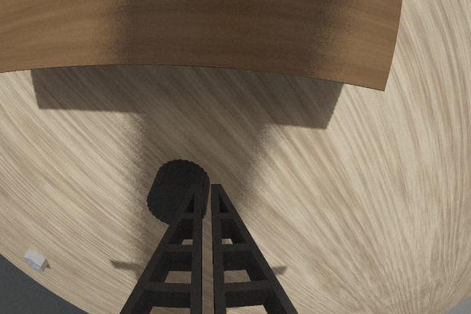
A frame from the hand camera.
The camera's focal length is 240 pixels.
What's the gripper-frame vertical offset between the gripper's line and the nut @ <36, 259>?
A: 5.9 in up B: 5.9 in down
B: 5.9 in down
Find the gripper-frame vertical offset from the pointing axis to the point at <206, 201>.
0.5 in down.
how far left-right is the cap @ <176, 188> relative to the hand
0.5 in left.
